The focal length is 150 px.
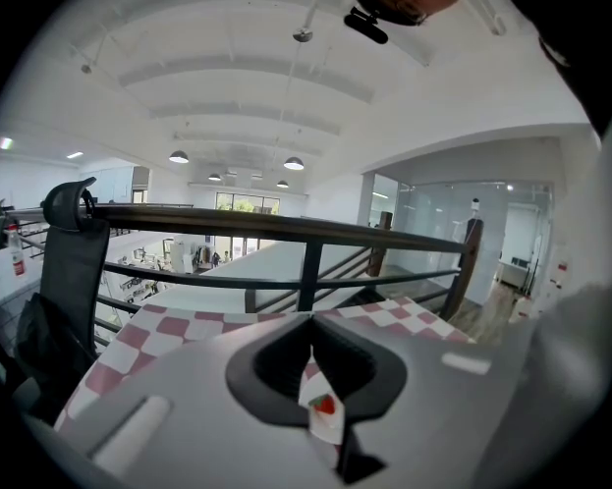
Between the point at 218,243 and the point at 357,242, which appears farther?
the point at 218,243

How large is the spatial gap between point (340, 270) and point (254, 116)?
394.6cm

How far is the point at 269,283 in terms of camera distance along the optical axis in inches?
19.19

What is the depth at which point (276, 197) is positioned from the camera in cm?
545.4

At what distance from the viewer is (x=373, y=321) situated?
42.8cm

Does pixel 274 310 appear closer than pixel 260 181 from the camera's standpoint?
Yes

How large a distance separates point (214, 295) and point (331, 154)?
4444 mm

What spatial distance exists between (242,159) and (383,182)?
4.72 metres

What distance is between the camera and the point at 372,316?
45.5 centimetres

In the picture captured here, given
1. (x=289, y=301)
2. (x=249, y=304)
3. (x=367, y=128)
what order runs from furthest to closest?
(x=367, y=128), (x=289, y=301), (x=249, y=304)

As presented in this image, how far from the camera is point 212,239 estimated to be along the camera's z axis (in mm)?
5267

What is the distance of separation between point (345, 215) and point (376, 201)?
0.96 meters

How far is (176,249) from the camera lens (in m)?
4.46

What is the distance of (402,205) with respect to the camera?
3606 mm

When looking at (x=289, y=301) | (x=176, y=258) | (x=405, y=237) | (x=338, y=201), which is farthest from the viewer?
(x=176, y=258)

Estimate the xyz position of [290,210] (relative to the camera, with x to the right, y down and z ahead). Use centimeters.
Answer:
(-60.5, -130.7, 558.6)

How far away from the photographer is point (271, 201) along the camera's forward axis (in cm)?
545.3

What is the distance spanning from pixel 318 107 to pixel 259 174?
315.6 cm

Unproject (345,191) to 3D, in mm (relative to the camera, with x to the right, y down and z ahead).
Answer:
(1008, -1349, 3603)

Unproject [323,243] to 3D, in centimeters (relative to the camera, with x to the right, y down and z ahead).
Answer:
(6.0, -0.5, 49.8)

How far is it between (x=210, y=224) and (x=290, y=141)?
460.7 cm

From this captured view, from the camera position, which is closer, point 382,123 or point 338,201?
point 382,123

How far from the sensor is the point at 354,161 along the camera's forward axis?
292.3 centimetres
